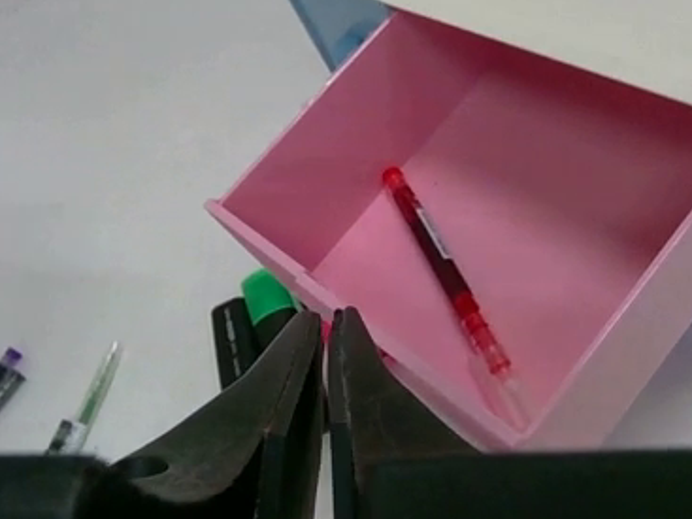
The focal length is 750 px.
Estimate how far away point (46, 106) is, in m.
0.641
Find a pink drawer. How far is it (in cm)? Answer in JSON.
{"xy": [591, 202], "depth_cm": 29.7}
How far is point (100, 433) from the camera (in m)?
0.435
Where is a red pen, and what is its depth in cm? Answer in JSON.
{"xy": [483, 340], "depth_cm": 28.0}
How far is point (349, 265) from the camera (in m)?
0.328
